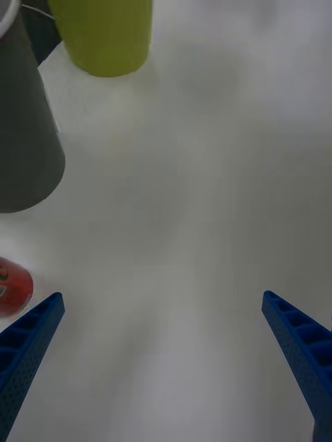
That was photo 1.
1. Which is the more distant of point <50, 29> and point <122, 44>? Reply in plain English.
Point <50, 29> is more distant.
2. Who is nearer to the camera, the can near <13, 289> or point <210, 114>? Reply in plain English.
The can near <13, 289> is closest.
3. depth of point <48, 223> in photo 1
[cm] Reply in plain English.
39.0 cm from the camera.
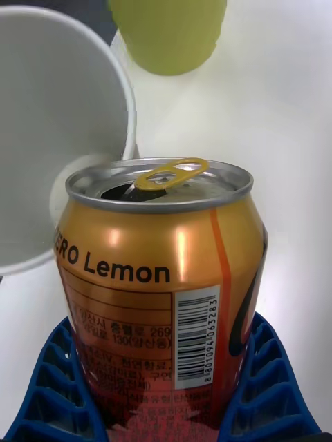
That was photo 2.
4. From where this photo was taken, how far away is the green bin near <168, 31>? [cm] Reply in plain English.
Around 34.8 cm.
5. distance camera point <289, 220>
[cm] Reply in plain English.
Estimated at 40.6 cm.
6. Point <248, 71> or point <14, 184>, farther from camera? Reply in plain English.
It would be point <248, 71>.
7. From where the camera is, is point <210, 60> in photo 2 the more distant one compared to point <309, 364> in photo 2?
yes
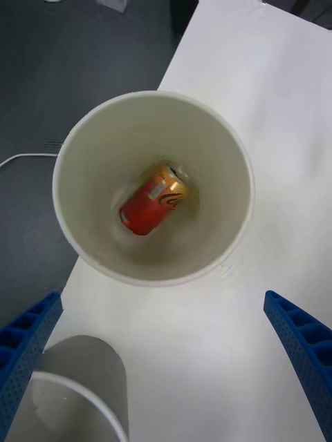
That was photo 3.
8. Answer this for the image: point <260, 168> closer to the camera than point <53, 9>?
yes
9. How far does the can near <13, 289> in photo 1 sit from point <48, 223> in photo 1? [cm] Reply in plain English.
Straight line: 12.2 cm.
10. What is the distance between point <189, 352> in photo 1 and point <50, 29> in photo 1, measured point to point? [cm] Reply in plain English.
I get 66.1 cm.
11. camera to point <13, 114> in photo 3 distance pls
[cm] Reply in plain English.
It's roughly 130.8 cm from the lens.
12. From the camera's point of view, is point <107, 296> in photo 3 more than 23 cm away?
yes
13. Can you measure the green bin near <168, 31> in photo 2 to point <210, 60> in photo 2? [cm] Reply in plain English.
12.9 cm
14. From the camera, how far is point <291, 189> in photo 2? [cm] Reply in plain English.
About 41.2 cm from the camera.
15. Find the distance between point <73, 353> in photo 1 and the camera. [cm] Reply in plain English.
About 33.0 cm.
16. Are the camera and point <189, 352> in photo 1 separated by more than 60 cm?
no
